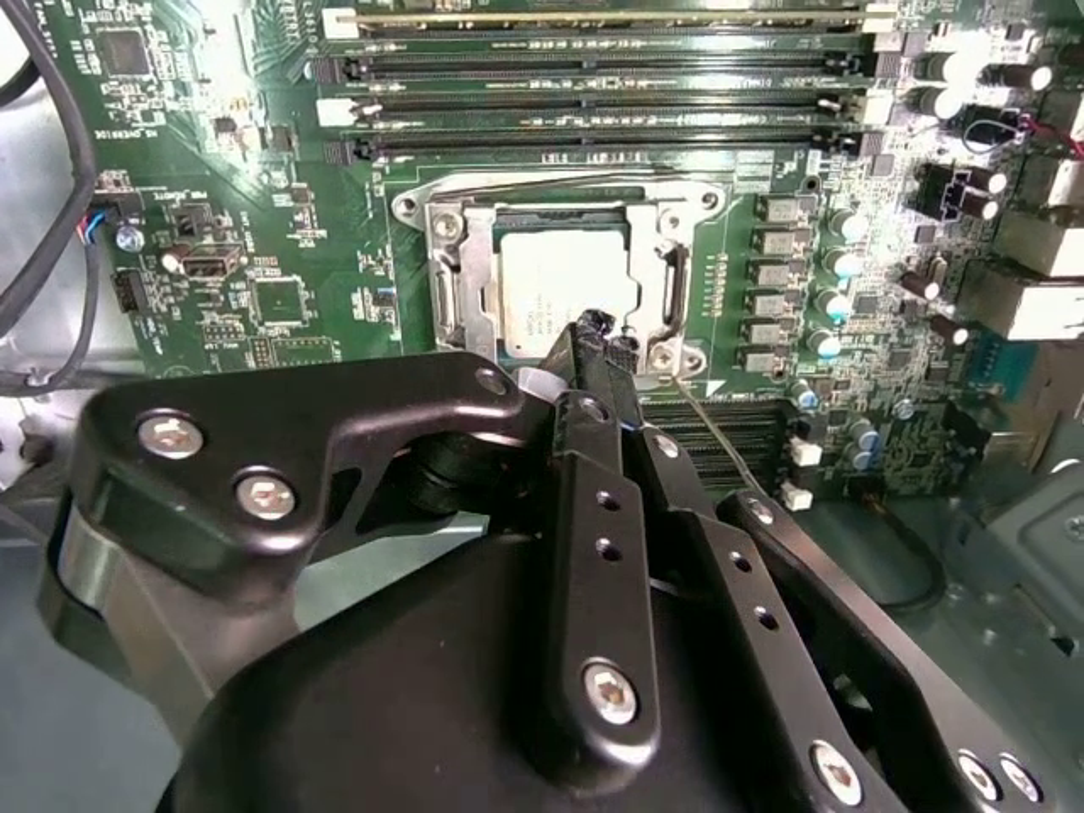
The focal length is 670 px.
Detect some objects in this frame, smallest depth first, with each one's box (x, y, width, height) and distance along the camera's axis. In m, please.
black cable: [0, 242, 100, 156], 0.177 m
cylindrical capacitor: [920, 51, 62, 34], 0.187 m
cylindrical capacitor: [982, 64, 72, 27], 0.189 m
cylindrical capacitor: [916, 88, 49, 32], 0.190 m
cylindrical capacitor: [967, 166, 41, 29], 0.198 m
cylindrical capacitor: [159, 244, 32, 29], 0.199 m
cylindrical capacitor: [960, 191, 39, 29], 0.201 m
green motherboard: [34, 0, 1042, 493], 0.202 m
cylindrical capacitor: [828, 210, 43, 34], 0.206 m
cylindrical capacitor: [823, 247, 41, 32], 0.211 m
black cable: [862, 496, 86, 119], 0.215 m
cylindrical capacitor: [815, 288, 37, 36], 0.217 m
cylindrical capacitor: [899, 271, 41, 30], 0.218 m
cylindrical capacitor: [930, 313, 39, 34], 0.221 m
cylindrical capacitor: [808, 329, 34, 32], 0.224 m
cylindrical capacitor: [789, 379, 31, 33], 0.234 m
cylindrical capacitor: [849, 418, 32, 33], 0.244 m
cylindrical capacitor: [843, 444, 31, 27], 0.247 m

